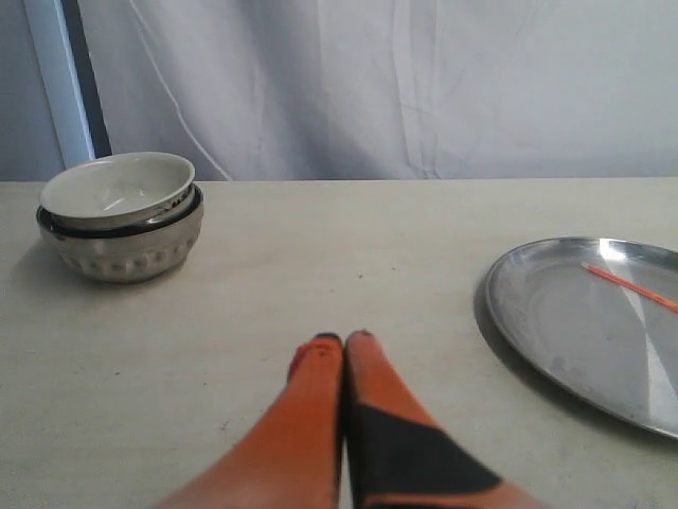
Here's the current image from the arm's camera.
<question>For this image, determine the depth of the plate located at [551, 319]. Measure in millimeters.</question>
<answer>Around 439 mm.</answer>
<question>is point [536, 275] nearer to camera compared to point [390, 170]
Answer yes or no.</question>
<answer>Yes.</answer>
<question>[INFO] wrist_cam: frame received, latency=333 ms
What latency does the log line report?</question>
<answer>333 ms</answer>
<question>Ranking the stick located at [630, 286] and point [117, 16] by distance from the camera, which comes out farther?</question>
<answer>Point [117, 16].</answer>
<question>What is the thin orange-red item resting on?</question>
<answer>A round grey plate or tray</answer>
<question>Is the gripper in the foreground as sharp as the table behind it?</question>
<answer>No, the gripper looks blurrier than the table and the things on it.</answer>
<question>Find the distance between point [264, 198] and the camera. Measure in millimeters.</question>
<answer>Around 644 mm.</answer>
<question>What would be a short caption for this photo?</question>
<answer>Gripper over a table with tableware</answer>
